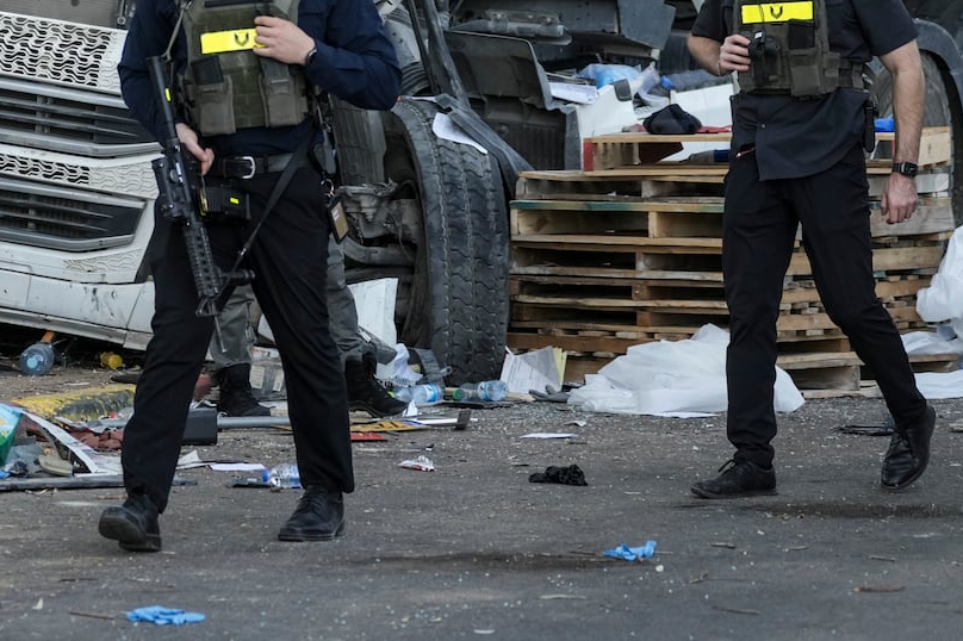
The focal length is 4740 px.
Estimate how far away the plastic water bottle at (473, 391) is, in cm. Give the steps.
Edges: (449, 397), (507, 390)
True span ≈ 20.4 cm
Apparent span = sqrt((507 - 449)^2 + (397 - 390)^2) = 58 px
Distance = focal length * true span / apparent span = 4740 * 20.4 / 58 = 1667.2 cm
